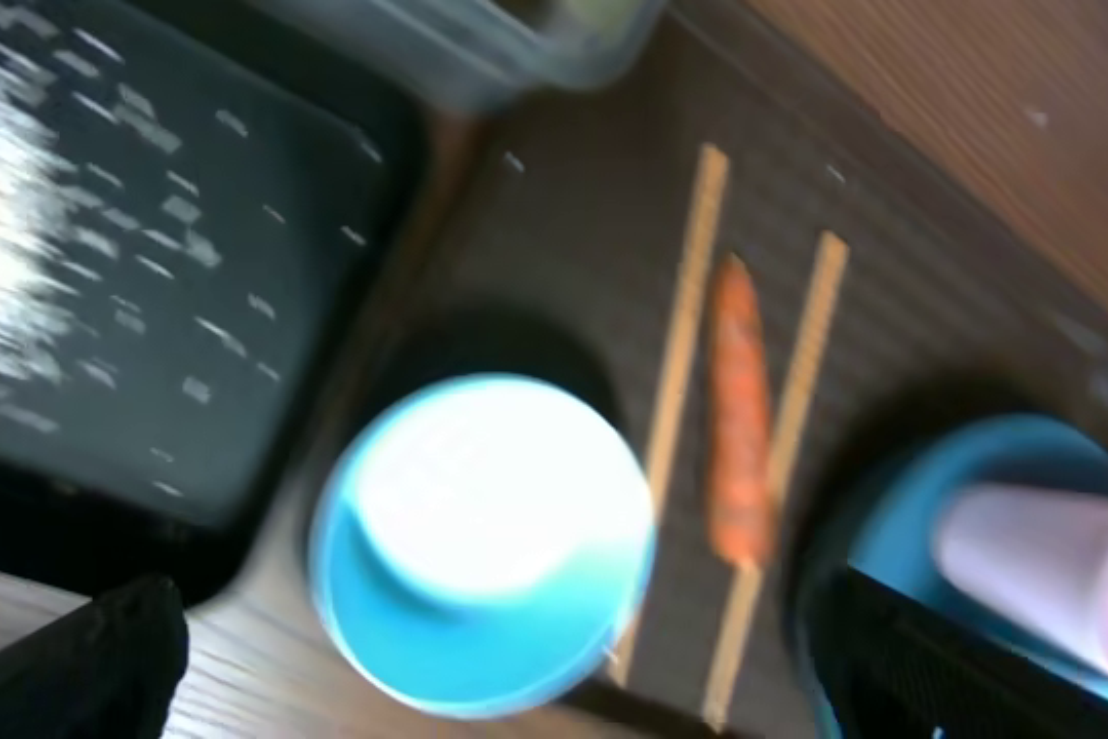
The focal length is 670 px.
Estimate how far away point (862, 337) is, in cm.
32.5
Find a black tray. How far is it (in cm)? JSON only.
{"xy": [138, 226], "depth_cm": 22.6}
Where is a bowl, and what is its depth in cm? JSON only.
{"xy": [487, 545], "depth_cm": 26.5}
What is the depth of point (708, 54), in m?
0.283
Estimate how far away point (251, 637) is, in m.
0.256
